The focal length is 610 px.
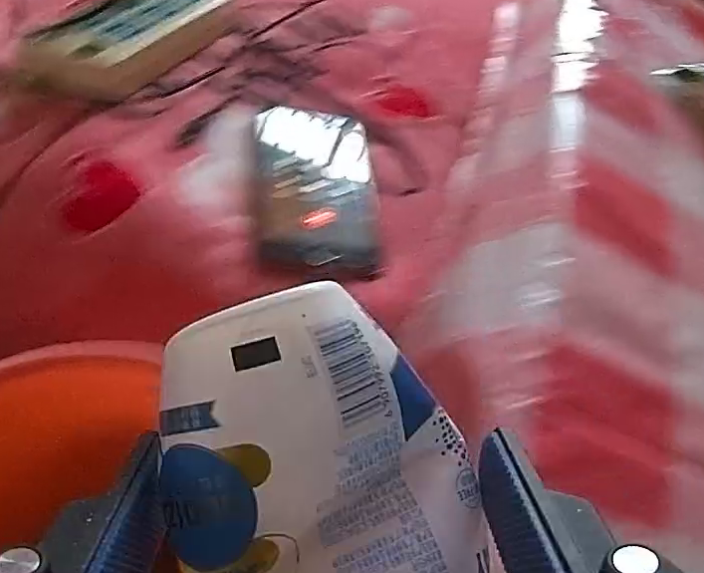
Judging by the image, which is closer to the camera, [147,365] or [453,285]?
[147,365]

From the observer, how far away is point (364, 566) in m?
0.097

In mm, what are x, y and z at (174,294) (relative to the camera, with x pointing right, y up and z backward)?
(-86, -4, -289)

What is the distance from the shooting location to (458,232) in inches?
11.30

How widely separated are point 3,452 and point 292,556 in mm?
186

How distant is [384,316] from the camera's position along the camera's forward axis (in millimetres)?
297

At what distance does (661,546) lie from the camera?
15.9cm

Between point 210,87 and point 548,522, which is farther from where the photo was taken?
point 210,87

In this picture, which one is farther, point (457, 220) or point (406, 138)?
point (406, 138)

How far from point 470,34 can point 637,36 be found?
0.186 metres

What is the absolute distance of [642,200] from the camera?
25.9 centimetres

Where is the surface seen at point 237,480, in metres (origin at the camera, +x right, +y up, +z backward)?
(-0.019, -0.032, -0.097)

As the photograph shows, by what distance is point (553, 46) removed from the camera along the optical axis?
0.358m

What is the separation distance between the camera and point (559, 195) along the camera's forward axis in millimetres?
245

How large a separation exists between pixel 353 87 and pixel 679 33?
28.2 cm

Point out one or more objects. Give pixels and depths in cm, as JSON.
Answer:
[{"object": "power strip", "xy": [128, 35], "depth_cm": 37.3}, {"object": "white bottle", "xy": [328, 514], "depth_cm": 9.7}, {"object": "phone", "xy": [315, 194], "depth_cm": 34.0}]

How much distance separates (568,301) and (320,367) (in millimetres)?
134

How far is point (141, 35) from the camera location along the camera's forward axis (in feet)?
1.239
